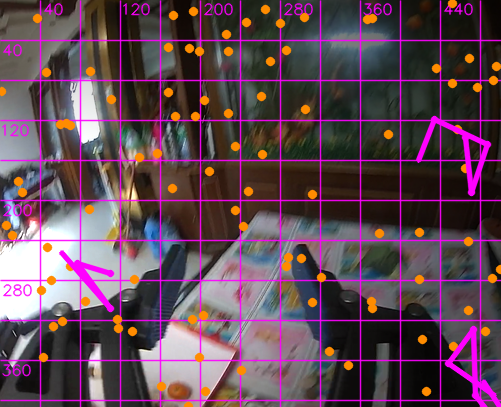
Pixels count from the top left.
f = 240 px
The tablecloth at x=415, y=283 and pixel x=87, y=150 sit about 4.20m from each other.
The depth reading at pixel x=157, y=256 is 1.83m.
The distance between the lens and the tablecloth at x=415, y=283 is 0.45m.
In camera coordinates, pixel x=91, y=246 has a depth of 2.11m.
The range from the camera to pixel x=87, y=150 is 3.17m.
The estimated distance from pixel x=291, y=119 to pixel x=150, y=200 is 1.56m.
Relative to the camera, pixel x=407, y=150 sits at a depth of 1.13m.
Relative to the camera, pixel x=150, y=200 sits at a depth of 2.18m.
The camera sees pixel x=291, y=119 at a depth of 1.33m.
